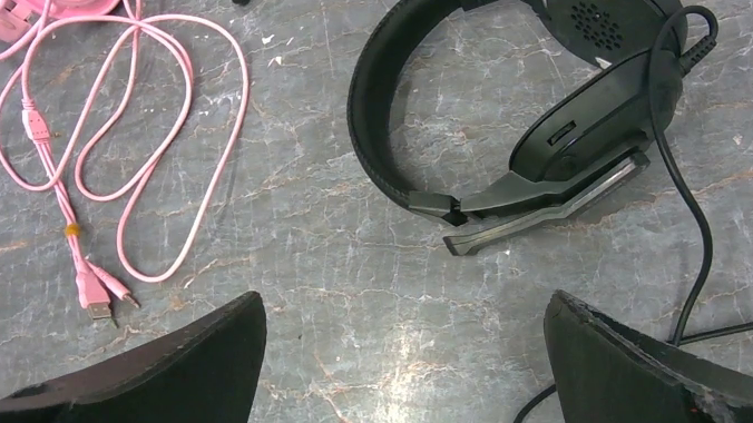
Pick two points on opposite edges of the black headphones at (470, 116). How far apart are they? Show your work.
Physical size ≈ 16.4 cm
Opposite edges: (349, 116), (648, 116)
Apparent size = 648 - 349 = 299 px
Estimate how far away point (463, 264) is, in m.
0.283
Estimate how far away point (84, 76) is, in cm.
44.6
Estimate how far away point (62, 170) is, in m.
0.422
